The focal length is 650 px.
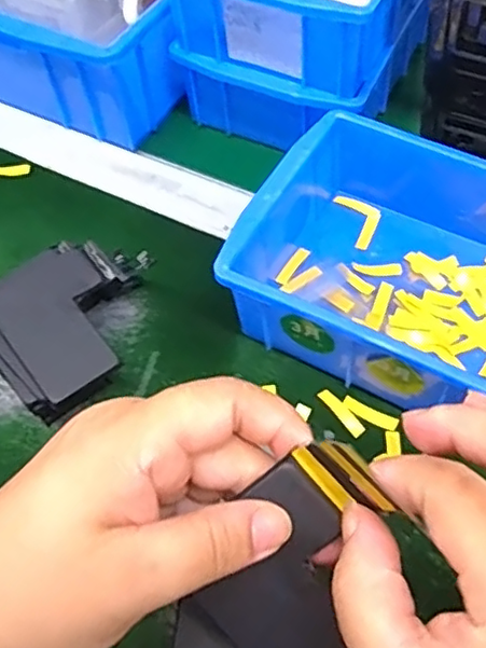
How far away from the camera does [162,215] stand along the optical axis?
1.357 ft

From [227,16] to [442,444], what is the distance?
27.9 cm

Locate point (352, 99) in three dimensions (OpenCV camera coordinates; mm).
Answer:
(67, -136, 376)

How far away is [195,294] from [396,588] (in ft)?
0.758

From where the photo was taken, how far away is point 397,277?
363 millimetres

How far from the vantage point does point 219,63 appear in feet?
1.301

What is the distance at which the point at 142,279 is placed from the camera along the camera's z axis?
38.3cm

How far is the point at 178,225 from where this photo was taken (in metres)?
0.406

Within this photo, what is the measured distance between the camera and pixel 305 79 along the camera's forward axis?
375mm

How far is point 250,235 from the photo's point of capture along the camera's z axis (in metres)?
0.319

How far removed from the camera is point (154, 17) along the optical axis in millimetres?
391

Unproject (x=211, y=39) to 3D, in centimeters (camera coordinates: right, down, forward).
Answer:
(-1.8, -17.4, 38.6)

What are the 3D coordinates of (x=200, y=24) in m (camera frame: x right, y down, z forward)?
(-0.024, -0.181, 0.381)

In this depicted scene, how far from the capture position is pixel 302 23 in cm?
34.1
